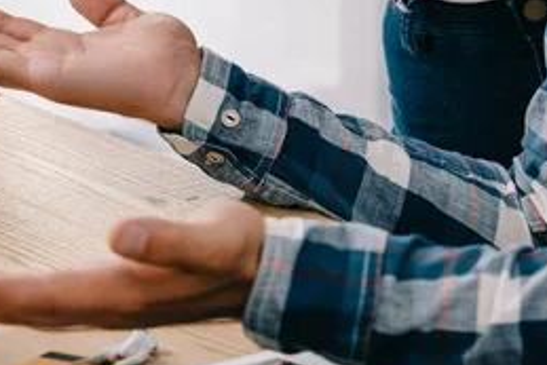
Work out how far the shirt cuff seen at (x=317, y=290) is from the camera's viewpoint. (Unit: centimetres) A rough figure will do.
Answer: About 131 cm from the camera.
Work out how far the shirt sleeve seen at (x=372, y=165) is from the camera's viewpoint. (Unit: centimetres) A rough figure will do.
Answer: About 157 cm from the camera.
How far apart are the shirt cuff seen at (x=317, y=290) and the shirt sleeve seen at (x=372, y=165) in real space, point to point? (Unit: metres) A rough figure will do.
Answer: Best guess: 0.28 m.
